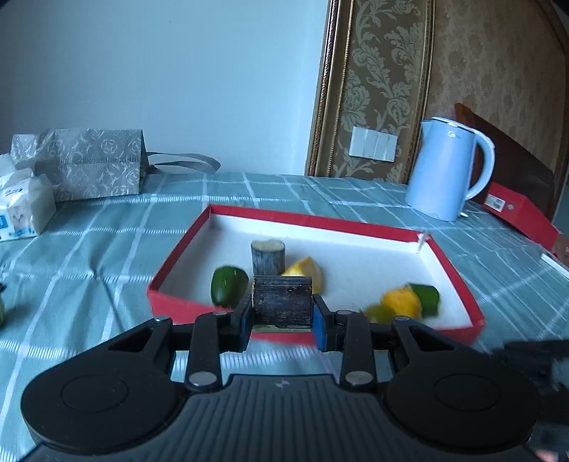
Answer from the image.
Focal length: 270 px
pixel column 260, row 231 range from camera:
36.1 cm
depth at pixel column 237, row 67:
59.8 cm
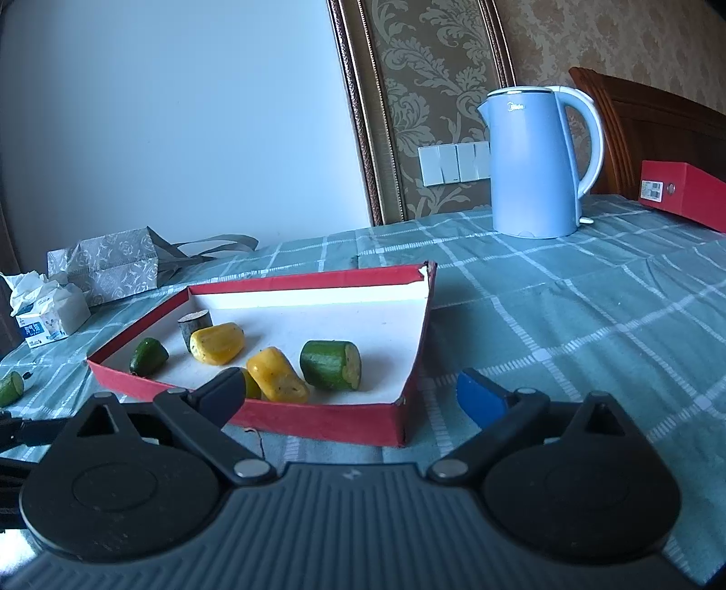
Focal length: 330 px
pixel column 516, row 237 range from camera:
47.2 cm
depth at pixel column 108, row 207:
76.1 cm
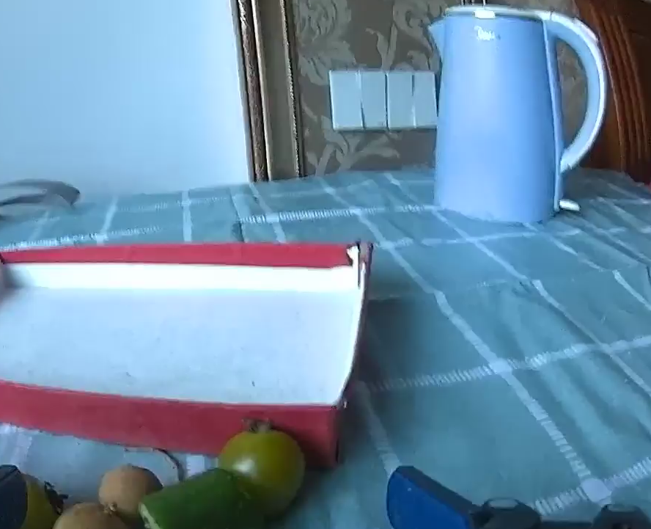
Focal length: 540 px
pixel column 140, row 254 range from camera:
41.5 cm
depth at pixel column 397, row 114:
83.7 cm
